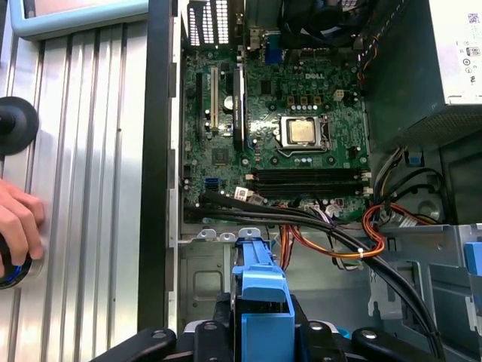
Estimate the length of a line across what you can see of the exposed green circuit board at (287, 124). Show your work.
True span: about 24.3 cm
Opposite edges: (185, 127), (363, 123)
Span in pixels = sqrt((363 - 185)^2 + (127 - 123)^2) = 178 px
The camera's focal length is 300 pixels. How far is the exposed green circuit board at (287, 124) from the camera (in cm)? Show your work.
Depth = focal length * true span / span in pixels = 300 * 24.3 / 178 = 41.0 cm
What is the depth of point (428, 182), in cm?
40.1
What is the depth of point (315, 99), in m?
0.406
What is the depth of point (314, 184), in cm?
38.3
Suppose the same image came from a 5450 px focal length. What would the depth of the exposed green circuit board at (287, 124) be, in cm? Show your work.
Depth = focal length * true span / span in pixels = 5450 * 24.3 / 178 = 744.0 cm
